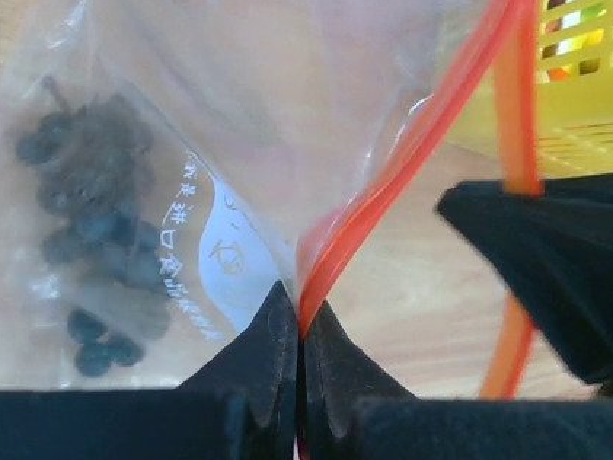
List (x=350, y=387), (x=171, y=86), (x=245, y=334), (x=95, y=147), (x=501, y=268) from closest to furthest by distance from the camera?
(x=350, y=387) → (x=245, y=334) → (x=501, y=268) → (x=95, y=147) → (x=171, y=86)

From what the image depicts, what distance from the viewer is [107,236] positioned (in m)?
0.325

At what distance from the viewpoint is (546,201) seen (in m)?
0.177

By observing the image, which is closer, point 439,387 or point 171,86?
point 171,86

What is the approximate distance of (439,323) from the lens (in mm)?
448

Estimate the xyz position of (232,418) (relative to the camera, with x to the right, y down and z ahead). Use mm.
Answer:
(-5, 12, 37)

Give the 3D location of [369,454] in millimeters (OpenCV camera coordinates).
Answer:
(4, 13, 33)

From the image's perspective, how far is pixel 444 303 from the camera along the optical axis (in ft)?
1.481

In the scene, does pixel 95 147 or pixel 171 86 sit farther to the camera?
pixel 171 86

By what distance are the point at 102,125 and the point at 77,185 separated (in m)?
0.037

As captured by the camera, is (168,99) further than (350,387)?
Yes

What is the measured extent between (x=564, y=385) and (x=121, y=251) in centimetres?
42.1

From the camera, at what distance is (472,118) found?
0.397 m

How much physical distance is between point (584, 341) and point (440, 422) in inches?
6.87

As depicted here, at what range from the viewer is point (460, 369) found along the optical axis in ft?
1.511

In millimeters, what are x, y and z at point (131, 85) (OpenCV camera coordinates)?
(-103, -85, 333)

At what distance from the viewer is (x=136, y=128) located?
0.335 metres

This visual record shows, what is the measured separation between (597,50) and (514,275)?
164 millimetres

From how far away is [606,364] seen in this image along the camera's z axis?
18.0 cm

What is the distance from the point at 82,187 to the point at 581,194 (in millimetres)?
254

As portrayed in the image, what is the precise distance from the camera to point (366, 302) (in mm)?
413

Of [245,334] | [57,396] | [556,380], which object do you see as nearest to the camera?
[57,396]

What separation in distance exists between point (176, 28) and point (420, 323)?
273mm
